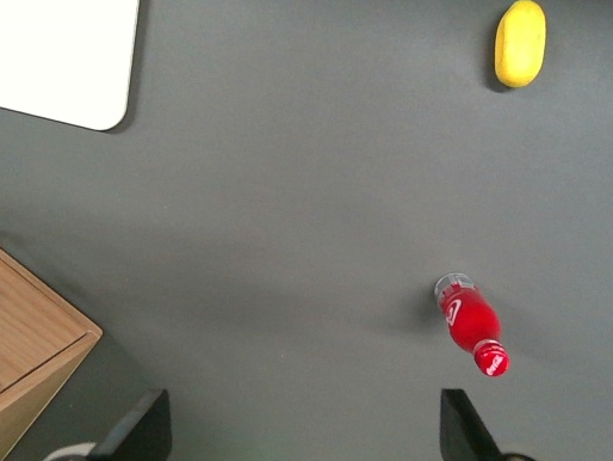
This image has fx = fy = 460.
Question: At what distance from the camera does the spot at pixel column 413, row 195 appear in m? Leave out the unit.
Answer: 0.543

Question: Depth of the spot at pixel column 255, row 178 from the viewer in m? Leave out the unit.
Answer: 0.556

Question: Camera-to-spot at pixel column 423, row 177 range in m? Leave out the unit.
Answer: 0.537

